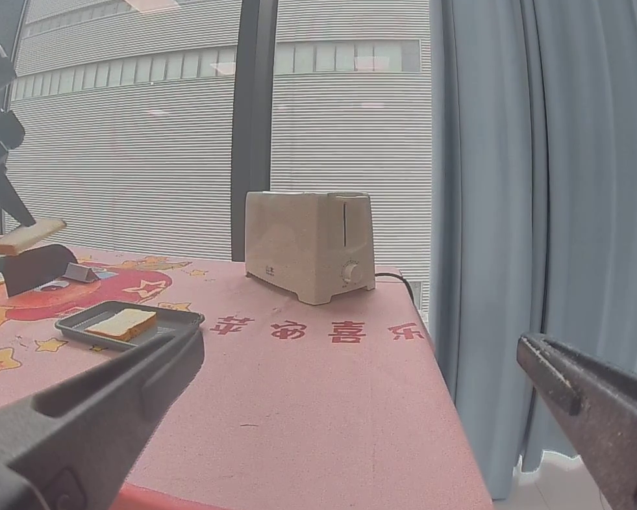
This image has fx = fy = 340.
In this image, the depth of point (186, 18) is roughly 99.2 cm.
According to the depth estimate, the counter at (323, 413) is 26.1 cm from the camera.
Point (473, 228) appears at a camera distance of 77.9 cm.
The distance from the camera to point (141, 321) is 38.7 cm.
